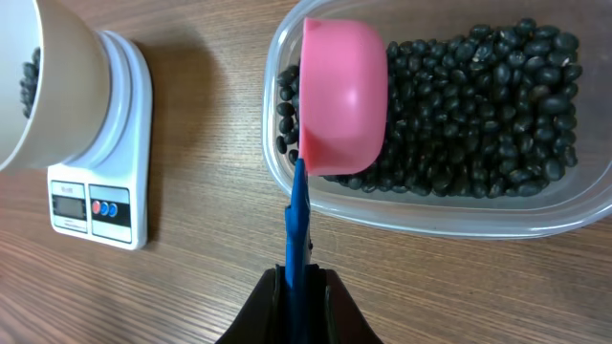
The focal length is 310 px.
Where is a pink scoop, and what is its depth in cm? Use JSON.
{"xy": [342, 67], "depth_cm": 12.1}
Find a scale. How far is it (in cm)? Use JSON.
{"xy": [97, 182], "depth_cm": 31.5}
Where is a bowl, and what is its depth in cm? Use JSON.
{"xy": [572, 204], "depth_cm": 11.7}
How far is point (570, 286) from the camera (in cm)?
16.8
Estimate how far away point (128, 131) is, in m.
0.294
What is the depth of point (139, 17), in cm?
33.0
